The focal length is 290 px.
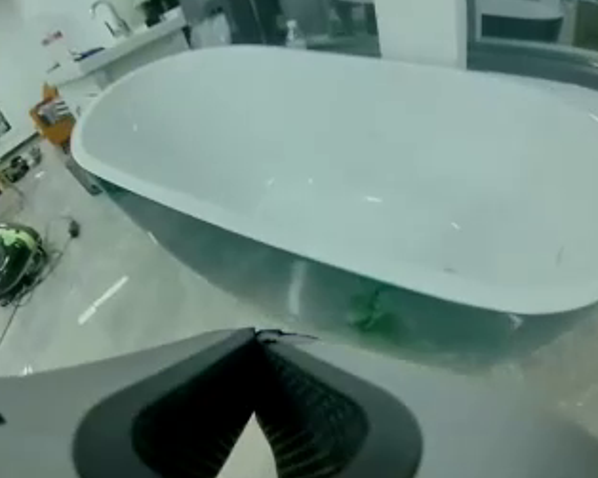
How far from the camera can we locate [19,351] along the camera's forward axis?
899mm

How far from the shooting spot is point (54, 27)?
1.437m

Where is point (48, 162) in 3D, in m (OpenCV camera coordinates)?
(-2.822, -0.769, 2.433)

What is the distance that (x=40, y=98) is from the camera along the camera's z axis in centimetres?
326.7

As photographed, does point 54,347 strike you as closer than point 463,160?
No

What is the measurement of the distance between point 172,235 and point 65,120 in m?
2.914

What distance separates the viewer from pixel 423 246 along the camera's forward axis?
76.1 centimetres

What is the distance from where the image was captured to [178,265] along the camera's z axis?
1.088 m

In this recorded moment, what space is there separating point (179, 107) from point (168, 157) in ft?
0.624

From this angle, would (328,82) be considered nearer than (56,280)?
Yes

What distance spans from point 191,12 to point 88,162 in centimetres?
141.4

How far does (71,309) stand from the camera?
3.346ft

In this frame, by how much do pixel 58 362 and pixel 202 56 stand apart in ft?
4.223

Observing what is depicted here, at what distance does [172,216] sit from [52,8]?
2.884 meters

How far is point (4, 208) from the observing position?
6.431ft

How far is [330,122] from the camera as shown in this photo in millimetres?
822

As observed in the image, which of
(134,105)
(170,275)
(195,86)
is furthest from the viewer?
(170,275)

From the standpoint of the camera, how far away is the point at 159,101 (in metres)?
0.799

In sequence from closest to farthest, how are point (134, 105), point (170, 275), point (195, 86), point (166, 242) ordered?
1. point (166, 242)
2. point (134, 105)
3. point (195, 86)
4. point (170, 275)

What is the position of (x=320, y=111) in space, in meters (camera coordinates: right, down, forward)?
(0.074, -0.382, 0.814)

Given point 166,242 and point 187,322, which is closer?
point 166,242

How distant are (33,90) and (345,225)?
5.554m

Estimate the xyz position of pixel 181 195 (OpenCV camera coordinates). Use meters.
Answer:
(-0.180, -0.065, 0.414)
